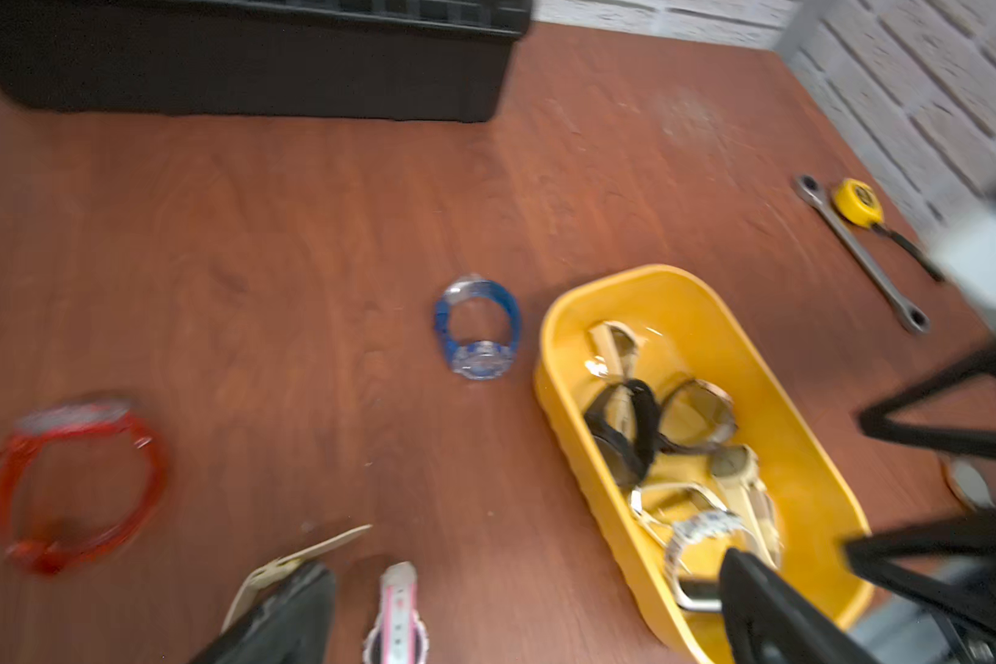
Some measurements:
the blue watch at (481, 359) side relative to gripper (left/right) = left
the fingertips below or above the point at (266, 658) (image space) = above
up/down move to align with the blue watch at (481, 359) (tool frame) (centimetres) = 5.9 down
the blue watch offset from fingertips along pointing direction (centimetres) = 18.9
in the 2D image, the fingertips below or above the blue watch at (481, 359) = below
